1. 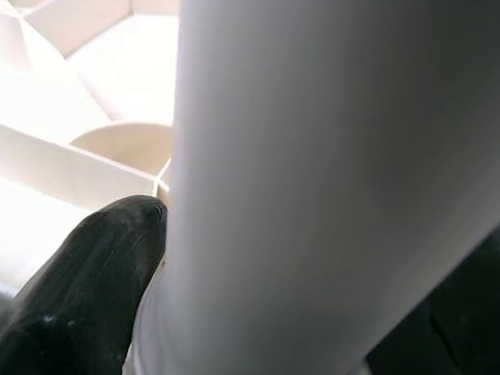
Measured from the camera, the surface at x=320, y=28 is 1.5 inches away.
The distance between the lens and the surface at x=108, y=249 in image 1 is 2.6 inches.
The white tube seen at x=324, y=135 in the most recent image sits 1.7 inches from the camera.
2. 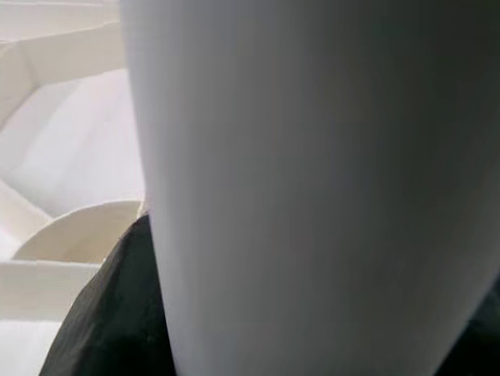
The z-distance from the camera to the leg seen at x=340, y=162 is 1.8 inches.
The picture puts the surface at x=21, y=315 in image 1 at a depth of 2.2 inches.
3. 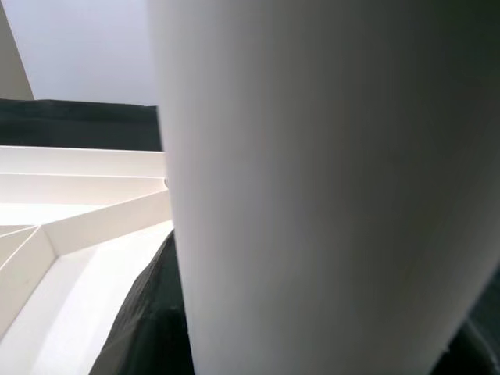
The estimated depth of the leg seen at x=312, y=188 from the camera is 1.8 inches.
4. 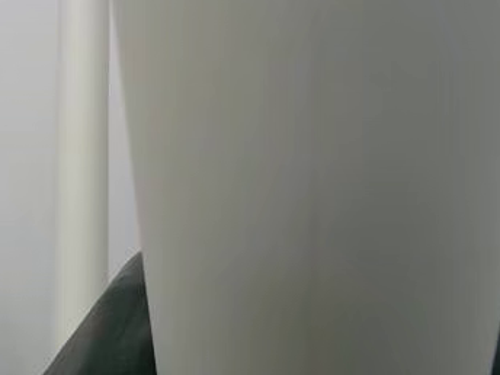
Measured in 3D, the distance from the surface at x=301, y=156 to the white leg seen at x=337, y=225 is 0.3 inches.
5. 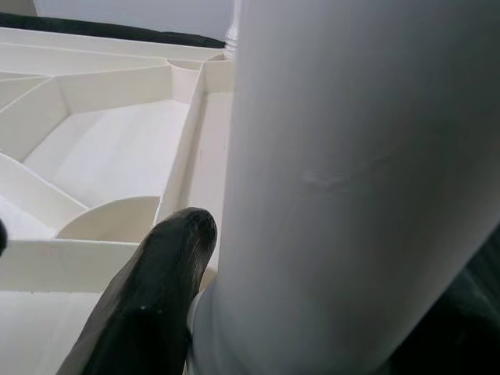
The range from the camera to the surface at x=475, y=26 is 1.4 inches.
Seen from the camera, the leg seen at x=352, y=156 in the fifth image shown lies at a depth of 1.8 inches.
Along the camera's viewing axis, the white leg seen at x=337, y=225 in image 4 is 2.4 inches out.
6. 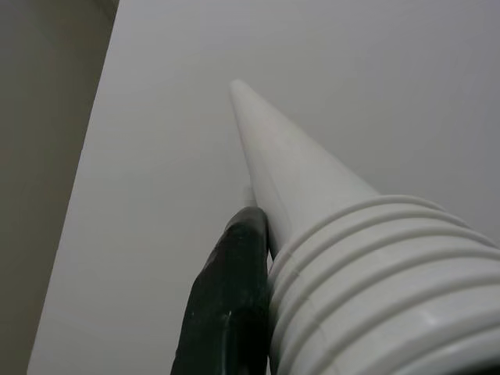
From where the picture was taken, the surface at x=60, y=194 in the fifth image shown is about 6.6 inches away.
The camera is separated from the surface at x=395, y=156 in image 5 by 1.7 inches.
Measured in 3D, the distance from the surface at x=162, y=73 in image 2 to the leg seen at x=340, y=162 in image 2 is 0.9 inches.
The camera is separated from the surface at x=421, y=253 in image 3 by 1.9 inches.
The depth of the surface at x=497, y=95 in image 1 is 1.6 inches.
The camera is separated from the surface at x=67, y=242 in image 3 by 9.4 inches.
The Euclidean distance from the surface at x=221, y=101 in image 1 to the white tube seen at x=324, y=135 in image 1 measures 0.5 inches.
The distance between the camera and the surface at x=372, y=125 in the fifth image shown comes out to 1.7 inches.
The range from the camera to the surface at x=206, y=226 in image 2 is 2.1 inches.
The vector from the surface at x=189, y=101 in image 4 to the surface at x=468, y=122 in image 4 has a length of 1.1 inches.
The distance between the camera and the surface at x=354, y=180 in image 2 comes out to 1.8 inches.
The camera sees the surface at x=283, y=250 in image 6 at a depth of 2.5 inches.
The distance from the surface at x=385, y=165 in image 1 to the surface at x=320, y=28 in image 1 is 0.7 inches.
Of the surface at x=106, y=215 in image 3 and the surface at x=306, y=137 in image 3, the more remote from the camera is the surface at x=106, y=215 in image 3.
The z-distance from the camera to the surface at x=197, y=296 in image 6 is 2.4 inches.
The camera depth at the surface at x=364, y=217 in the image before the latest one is 1.9 inches.
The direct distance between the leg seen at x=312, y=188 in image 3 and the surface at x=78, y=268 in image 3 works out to 9.1 inches.
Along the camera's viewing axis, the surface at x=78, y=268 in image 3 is 8.9 inches out.
